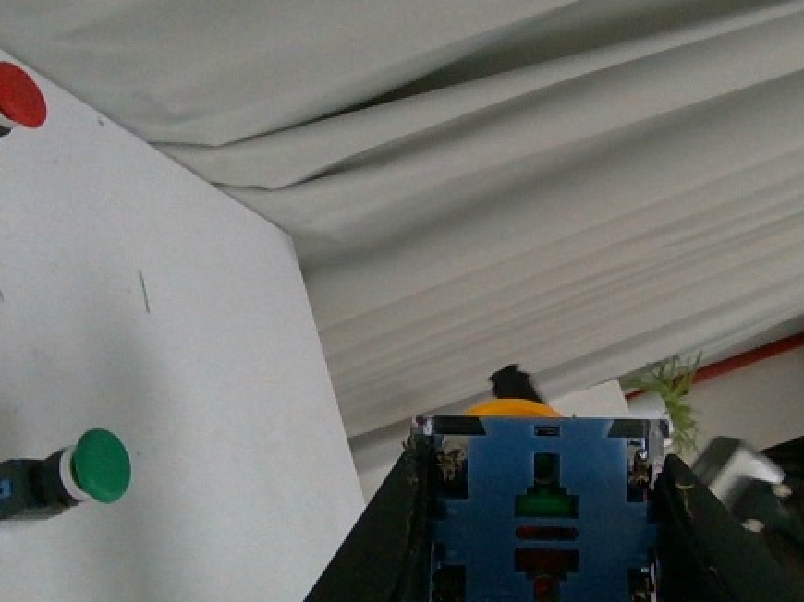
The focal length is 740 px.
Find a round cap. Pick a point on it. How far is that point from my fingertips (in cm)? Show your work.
Where the fingertips would meet: pixel (529, 454), depth ≈ 10.2 cm
Round cap: pixel (100, 462), depth ≈ 37.1 cm
Ahead = object depth − fingertip depth = 37.1 − 10.2 = 26.9 cm
Right of the fingertips ≈ -19.3 cm
Down from the fingertips ≈ 6.2 cm
Total distance = √(ahead² + right² + down²) = √(26.9² + (-19.3)² + 6.2²) = 33.7 cm
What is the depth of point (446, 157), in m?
0.809
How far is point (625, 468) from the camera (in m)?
0.093
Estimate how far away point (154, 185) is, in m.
0.689
